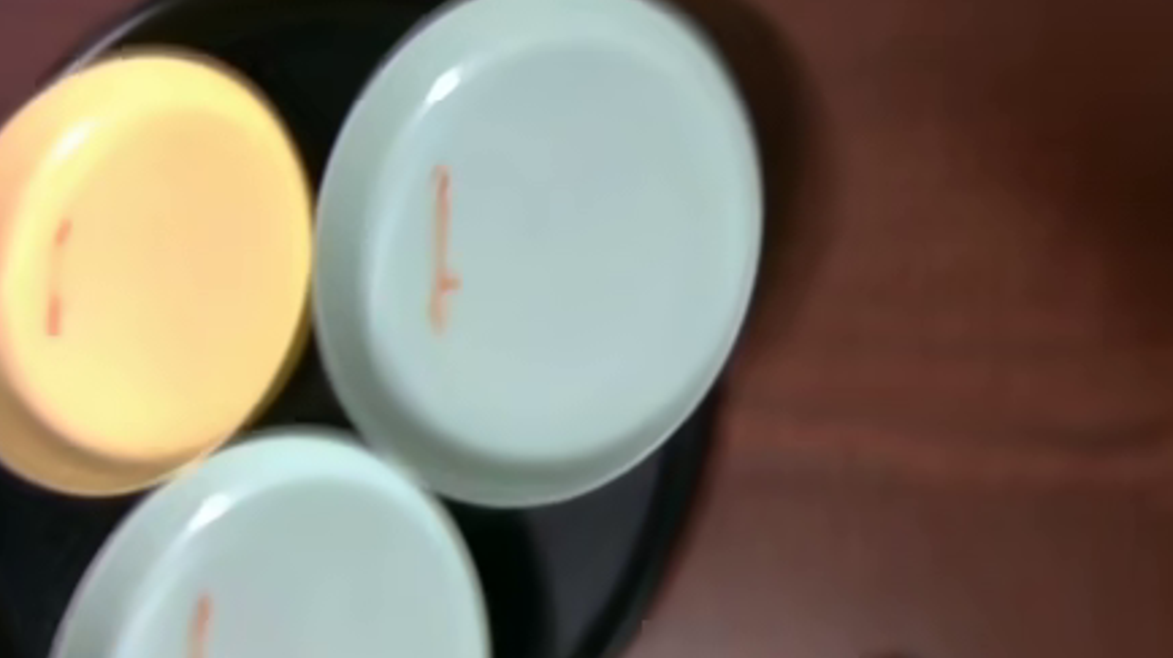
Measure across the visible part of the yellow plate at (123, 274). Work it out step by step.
Real size: about 18.4 cm
Edges: (123, 58), (123, 491)
Size in pixels = 491 - 58 = 433 px
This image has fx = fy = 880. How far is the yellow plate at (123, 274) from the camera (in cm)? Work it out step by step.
Depth = focal length * real size / size in pixels = 880 * 18.4 / 433 = 37.4 cm
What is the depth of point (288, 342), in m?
0.343
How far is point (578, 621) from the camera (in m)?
0.324
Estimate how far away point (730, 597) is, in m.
0.317
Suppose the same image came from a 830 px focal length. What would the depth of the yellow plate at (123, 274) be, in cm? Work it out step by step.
Depth = focal length * real size / size in pixels = 830 * 18.4 / 433 = 35.3 cm
